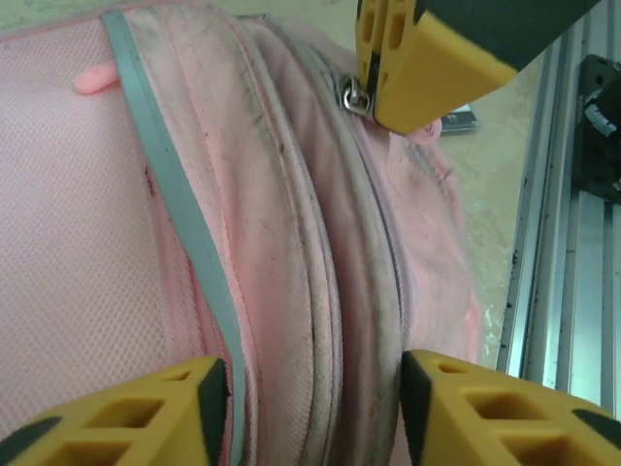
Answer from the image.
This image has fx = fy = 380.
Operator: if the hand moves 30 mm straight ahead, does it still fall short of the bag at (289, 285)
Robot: No
